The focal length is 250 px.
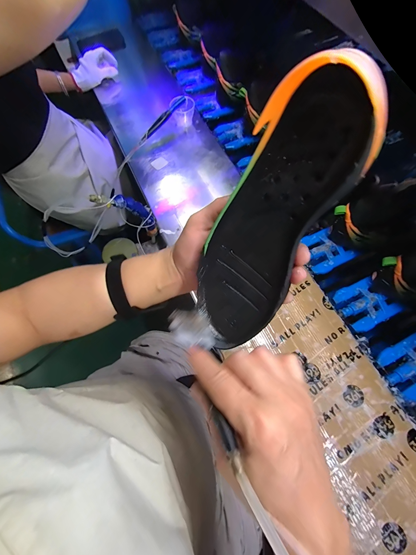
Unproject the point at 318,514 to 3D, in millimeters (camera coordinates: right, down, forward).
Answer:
(72, 154, 164)

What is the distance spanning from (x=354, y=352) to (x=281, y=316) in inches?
5.52

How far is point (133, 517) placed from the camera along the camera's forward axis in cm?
18.8

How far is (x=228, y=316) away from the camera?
0.910 feet

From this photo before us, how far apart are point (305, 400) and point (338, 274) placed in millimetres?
640

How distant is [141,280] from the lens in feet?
1.03

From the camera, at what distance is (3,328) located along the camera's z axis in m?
0.28

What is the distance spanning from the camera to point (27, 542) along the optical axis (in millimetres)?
148

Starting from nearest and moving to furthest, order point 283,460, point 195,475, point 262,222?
point 283,460
point 262,222
point 195,475

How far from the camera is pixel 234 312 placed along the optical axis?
0.902 feet

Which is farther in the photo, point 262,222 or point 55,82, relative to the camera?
point 55,82

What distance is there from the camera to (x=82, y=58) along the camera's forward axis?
2.411 feet

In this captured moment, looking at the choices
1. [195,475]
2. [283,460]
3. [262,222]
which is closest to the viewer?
[283,460]

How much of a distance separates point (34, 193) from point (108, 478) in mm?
758

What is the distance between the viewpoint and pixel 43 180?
2.196 ft

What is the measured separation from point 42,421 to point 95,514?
0.304 ft

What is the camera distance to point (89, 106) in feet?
2.97

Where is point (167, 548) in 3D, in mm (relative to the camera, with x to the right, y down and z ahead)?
(-32, 215, 200)

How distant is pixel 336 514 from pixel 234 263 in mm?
208

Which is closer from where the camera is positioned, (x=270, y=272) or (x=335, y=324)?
(x=270, y=272)

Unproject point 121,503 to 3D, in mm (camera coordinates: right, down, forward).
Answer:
(-64, 167, 187)

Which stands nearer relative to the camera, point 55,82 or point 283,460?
point 283,460

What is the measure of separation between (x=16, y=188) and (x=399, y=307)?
1002 millimetres
